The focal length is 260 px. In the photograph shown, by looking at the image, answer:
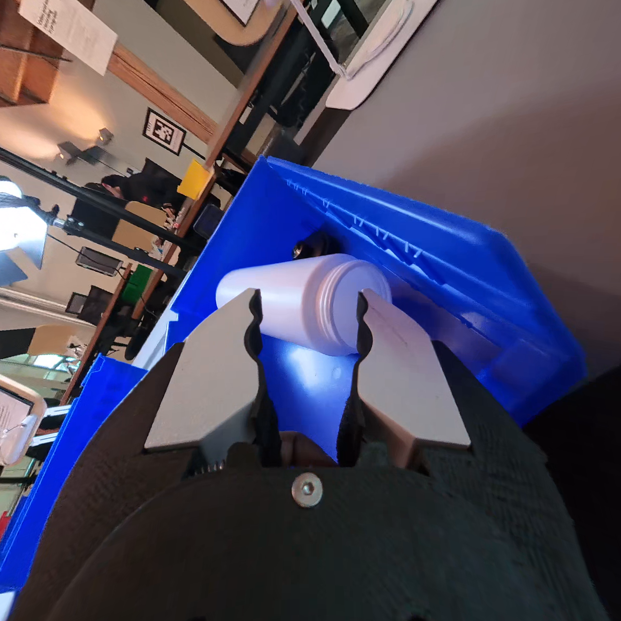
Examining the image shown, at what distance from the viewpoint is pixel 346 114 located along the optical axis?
1.334 feet

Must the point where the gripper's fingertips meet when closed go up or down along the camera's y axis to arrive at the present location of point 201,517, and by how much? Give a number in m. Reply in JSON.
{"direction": "down", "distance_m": 0.046}

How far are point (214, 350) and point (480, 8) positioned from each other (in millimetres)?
415

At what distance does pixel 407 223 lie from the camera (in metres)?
0.093

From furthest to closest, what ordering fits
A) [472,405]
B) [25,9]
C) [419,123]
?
1. [25,9]
2. [419,123]
3. [472,405]

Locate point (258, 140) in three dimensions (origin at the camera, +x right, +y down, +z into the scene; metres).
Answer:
(-0.772, -2.528, 3.875)

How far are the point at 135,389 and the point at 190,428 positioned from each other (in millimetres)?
23

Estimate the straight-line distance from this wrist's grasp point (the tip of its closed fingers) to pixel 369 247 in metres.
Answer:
0.081

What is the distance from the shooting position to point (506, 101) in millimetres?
196

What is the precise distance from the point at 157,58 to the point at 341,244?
7106mm

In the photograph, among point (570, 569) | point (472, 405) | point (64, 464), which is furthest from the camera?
point (64, 464)

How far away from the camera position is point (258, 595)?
1.50 inches

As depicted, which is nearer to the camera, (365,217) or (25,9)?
(365,217)

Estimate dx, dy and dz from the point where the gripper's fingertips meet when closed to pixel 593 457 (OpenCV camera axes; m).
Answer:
(0.099, 0.061, -0.053)

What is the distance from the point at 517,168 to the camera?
0.170 m

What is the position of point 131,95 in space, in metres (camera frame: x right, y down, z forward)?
(-3.254, -3.900, 4.735)

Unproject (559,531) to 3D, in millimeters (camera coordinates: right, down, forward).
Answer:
(45, 40, 47)

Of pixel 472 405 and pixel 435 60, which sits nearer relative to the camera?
pixel 472 405

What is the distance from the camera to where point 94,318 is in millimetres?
2898

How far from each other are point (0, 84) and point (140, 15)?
8.327 ft

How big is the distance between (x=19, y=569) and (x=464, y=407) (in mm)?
529

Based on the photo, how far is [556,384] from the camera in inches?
3.54

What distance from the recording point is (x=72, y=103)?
4.582m

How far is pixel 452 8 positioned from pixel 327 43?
1.743 metres

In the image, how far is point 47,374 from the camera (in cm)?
472.2

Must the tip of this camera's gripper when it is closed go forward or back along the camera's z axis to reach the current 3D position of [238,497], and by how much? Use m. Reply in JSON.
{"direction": "back", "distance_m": 0.095}
